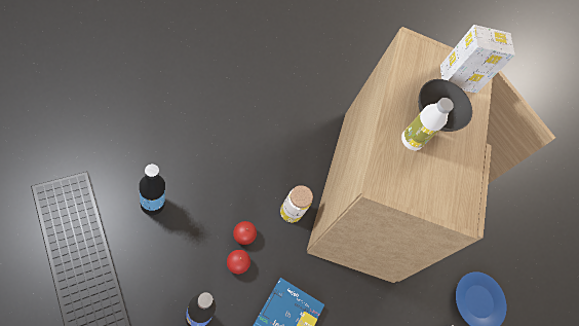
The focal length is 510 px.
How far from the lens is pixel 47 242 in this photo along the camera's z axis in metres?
1.30

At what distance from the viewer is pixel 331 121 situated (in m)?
1.63

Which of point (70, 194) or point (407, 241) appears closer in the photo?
point (407, 241)

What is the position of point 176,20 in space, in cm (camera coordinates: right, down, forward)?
(-36.2, -45.9, 165.4)

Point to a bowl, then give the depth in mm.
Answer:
(453, 93), 1160 mm

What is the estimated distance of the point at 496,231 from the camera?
1.59 meters

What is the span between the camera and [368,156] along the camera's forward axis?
3.580ft

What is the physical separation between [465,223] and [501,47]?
1.291 ft

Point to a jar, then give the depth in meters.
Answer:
[296,204], 1.343 meters

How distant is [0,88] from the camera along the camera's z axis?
1.44m

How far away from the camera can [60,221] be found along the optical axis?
132.1cm

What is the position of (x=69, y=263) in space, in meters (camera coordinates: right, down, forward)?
(-0.517, 0.236, 1.287)

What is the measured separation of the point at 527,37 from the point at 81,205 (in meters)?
1.75

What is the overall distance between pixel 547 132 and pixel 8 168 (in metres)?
1.36

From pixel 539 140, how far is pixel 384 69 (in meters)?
0.44

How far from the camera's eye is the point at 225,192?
4.779 ft

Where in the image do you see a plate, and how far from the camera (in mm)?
(480, 301), 1483 mm

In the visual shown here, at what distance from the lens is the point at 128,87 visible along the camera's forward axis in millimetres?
1523
